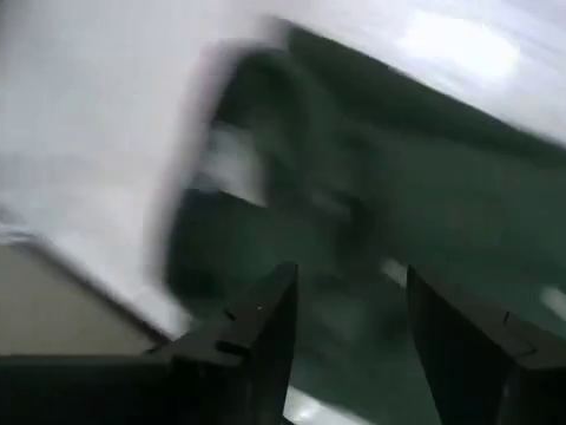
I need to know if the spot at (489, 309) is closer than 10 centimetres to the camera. Yes
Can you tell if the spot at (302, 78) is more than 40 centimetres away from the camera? No
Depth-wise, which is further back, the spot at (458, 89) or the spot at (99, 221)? The spot at (99, 221)
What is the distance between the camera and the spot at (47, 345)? 45.1 centimetres
